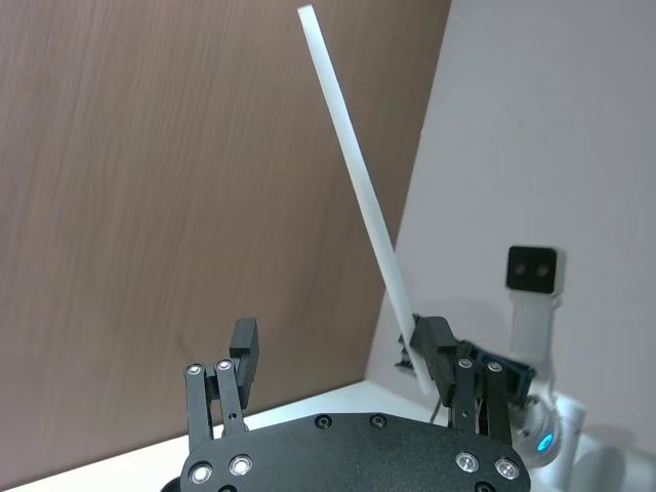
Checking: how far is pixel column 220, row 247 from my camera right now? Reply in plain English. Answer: That's 0.553m.
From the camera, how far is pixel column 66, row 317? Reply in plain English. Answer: It's about 0.412m away.
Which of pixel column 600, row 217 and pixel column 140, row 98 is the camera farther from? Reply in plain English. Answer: Pixel column 600, row 217 sits farther back.
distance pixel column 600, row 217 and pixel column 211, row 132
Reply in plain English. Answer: Looks like 0.700m.
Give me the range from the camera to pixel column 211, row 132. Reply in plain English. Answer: 0.502m.
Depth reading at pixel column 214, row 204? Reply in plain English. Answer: 0.530m.
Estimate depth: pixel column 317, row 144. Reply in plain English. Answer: Roughly 0.667m from the viewpoint.
